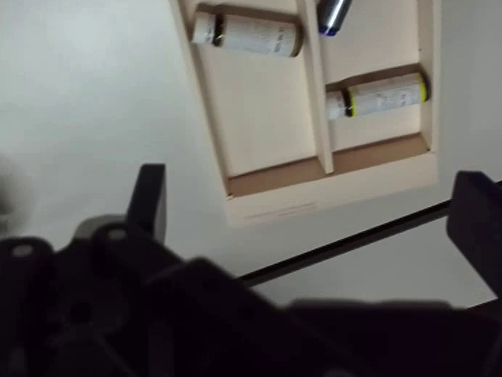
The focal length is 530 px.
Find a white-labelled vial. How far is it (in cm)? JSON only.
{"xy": [386, 94], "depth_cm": 40.9}
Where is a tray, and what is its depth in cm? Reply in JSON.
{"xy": [335, 185], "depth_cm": 45.2}
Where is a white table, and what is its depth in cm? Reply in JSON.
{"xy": [49, 7], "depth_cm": 38.1}
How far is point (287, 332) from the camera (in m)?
0.079
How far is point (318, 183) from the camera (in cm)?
45.0
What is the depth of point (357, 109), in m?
0.412
